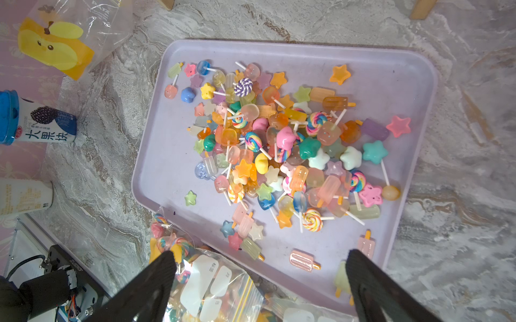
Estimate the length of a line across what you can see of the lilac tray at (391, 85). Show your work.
Physical size ≈ 38.1 cm
Edges: (147, 116), (407, 190)
Apparent size = √((407 - 147)² + (190 - 116)²) = 270 px
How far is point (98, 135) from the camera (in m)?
0.39
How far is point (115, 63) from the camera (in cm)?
38.8
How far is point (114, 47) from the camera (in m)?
0.40
